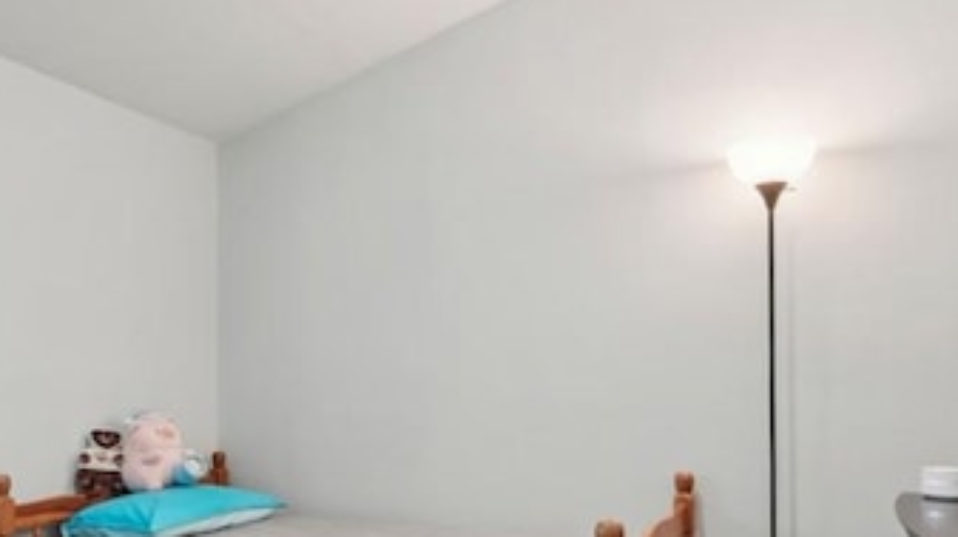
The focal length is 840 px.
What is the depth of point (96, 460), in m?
2.908
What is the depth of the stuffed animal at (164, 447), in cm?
297.5
